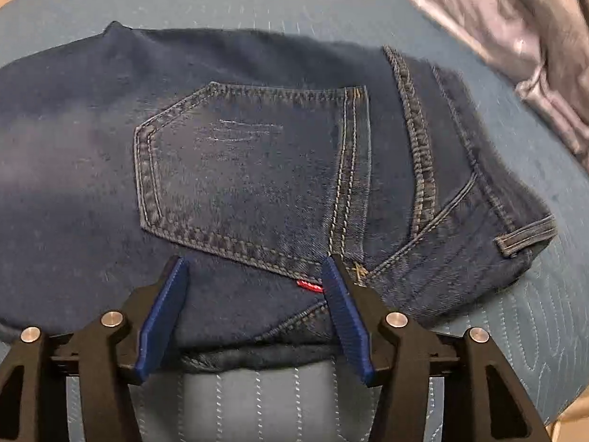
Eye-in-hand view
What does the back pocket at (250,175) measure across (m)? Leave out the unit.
0.131
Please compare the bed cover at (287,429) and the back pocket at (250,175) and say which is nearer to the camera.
bed cover
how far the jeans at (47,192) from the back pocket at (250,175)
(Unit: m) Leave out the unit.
0.130
